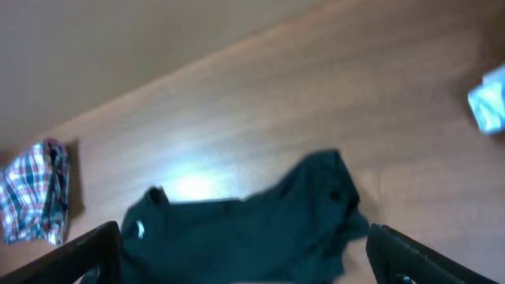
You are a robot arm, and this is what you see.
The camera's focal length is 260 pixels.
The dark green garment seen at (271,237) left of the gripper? No
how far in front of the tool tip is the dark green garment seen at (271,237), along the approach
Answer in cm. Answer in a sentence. The along-axis distance from the fingertips to the dark green garment seen at (271,237) works out to 21.7 cm.
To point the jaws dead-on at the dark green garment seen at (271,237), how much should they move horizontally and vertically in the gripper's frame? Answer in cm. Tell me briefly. It's 3.0 cm to the right and 21.9 cm down.
